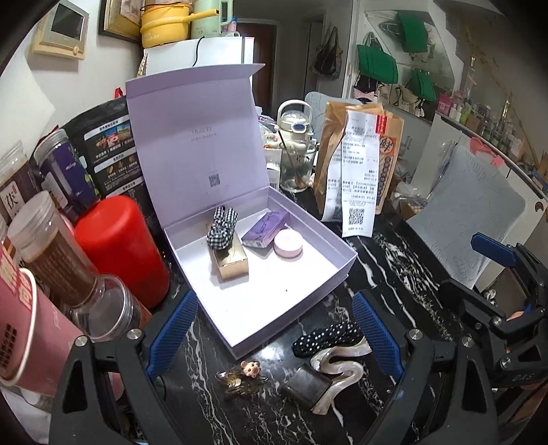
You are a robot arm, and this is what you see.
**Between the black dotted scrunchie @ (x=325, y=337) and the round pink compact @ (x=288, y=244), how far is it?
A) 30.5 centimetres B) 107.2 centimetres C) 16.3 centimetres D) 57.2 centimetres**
C

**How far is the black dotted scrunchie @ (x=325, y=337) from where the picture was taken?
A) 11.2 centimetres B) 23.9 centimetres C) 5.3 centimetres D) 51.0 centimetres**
B

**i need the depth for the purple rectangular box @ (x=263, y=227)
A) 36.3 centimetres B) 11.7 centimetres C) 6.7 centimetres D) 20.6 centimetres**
A

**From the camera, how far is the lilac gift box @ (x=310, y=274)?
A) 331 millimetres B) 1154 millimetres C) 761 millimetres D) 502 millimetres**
A

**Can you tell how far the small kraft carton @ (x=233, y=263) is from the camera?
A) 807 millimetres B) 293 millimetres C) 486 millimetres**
B

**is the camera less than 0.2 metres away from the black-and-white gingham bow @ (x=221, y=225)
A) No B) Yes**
A

